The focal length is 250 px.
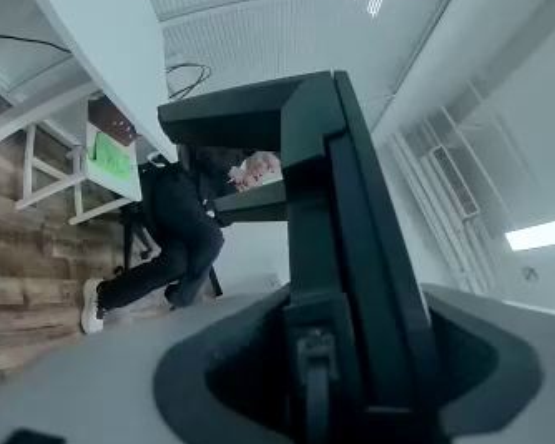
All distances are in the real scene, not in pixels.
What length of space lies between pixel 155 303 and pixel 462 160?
320.1cm

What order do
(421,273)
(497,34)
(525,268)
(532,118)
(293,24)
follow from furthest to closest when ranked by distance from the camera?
(421,273) → (525,268) → (532,118) → (497,34) → (293,24)

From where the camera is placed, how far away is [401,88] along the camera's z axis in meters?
1.690

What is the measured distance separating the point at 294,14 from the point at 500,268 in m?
3.188

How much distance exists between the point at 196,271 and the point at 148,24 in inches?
38.50

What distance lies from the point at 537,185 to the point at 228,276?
3165mm

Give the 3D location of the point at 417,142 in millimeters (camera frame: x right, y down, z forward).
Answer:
(1748, -961, 2698)

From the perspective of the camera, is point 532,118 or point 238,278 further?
point 238,278

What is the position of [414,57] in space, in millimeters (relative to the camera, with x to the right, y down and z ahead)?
(956, -1170, 1357)

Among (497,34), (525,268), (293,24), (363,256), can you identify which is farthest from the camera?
(525,268)

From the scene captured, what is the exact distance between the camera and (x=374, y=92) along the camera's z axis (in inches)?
67.48

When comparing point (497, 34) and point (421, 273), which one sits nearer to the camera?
point (497, 34)

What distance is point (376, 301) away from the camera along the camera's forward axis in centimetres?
8.1

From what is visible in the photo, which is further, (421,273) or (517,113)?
(421,273)

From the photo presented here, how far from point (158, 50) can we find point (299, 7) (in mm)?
637

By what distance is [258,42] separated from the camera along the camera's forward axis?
39.79 inches

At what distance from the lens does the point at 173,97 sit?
108.9 cm

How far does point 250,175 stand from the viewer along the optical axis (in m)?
1.388

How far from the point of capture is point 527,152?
1492mm

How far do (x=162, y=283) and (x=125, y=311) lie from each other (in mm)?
626

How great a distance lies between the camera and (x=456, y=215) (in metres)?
2.258

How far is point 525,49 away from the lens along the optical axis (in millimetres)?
1113

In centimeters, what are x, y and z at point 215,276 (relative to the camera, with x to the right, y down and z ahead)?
(-63.5, 56.3, 267.2)
